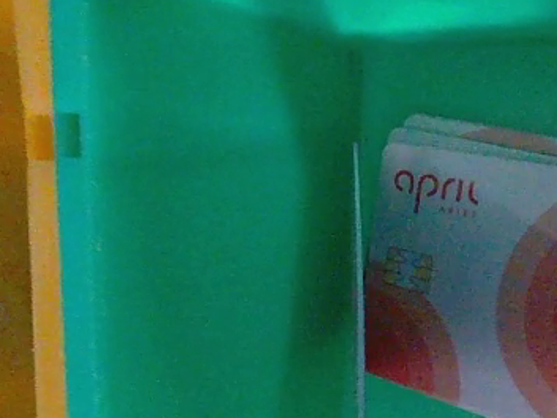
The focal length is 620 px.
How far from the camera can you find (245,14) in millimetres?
116

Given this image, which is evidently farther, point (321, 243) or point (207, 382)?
point (321, 243)

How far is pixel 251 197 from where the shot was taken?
12.4 centimetres

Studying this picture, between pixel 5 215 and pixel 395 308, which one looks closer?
pixel 395 308

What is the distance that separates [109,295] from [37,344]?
0.02m

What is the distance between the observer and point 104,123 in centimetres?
9.8

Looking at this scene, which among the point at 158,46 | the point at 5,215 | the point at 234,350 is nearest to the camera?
the point at 158,46

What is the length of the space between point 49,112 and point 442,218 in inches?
3.05

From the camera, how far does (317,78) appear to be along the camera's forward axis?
0.14 m

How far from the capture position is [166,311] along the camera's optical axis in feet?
0.36

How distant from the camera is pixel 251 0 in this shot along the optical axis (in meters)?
0.11

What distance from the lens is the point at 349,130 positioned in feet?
0.48

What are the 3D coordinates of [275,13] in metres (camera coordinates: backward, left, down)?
(-0.118, 0.000, -0.035)

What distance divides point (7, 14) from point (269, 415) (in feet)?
0.33

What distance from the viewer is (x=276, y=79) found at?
0.13 meters

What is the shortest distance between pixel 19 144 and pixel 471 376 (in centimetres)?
16.3

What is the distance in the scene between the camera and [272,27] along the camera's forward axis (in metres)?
0.12

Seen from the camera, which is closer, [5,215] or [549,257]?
[549,257]

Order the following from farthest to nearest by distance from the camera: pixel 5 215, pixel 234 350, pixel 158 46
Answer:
pixel 5 215
pixel 234 350
pixel 158 46

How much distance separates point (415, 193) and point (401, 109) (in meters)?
0.02

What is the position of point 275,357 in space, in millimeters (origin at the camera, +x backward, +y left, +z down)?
(-134, 1, 33)

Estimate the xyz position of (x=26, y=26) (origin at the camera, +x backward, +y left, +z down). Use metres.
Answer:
(-0.106, 0.039, -0.028)
